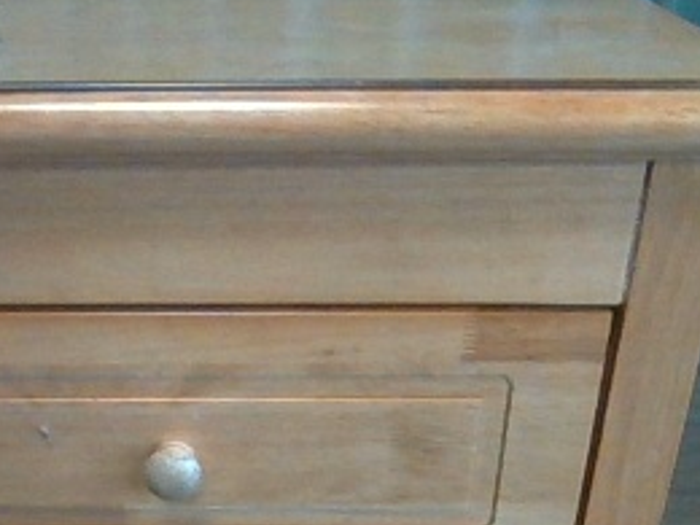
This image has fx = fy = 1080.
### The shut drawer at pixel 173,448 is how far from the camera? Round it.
46 centimeters

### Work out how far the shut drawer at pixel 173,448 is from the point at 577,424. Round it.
18 centimeters

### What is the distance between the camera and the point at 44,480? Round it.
47 centimeters

